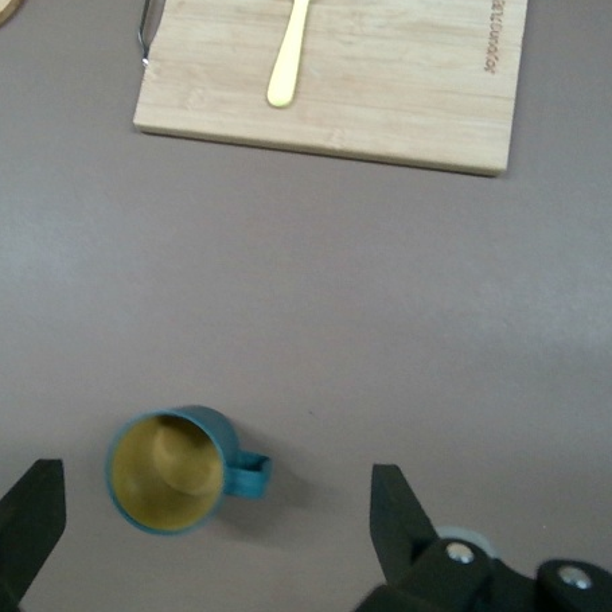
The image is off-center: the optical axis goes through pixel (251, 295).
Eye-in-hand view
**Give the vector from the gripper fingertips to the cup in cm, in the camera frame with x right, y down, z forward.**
(-5.1, 7.1, 26.1)

